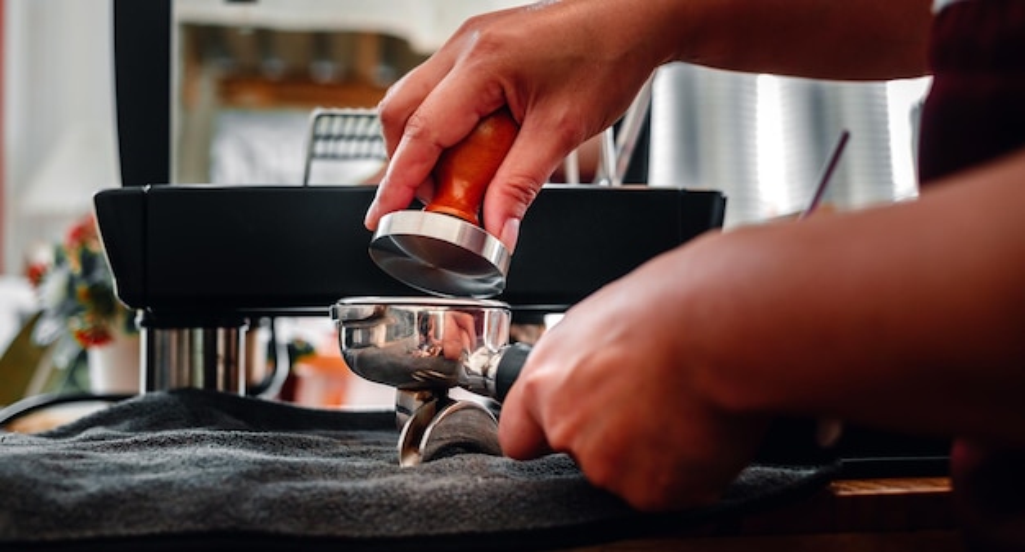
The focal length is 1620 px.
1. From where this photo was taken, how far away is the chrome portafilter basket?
It's roughly 0.637 m from the lens.
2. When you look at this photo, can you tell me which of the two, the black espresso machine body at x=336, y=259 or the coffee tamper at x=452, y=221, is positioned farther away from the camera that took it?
It would be the black espresso machine body.
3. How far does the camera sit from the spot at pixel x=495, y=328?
The depth is 0.647 m.
